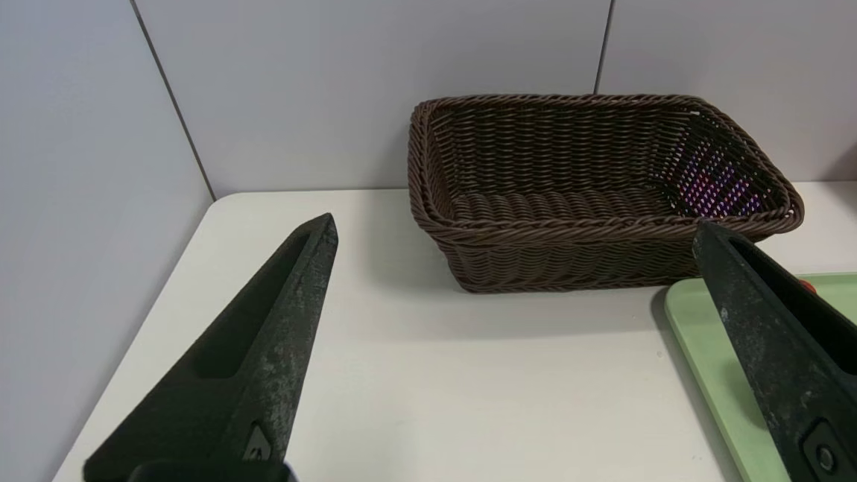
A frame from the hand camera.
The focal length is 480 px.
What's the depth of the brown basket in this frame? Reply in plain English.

Looking through the camera, the brown basket is about 51.7 cm away.

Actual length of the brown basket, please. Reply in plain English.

Measured along its longest side, the brown basket is about 29.3 cm.

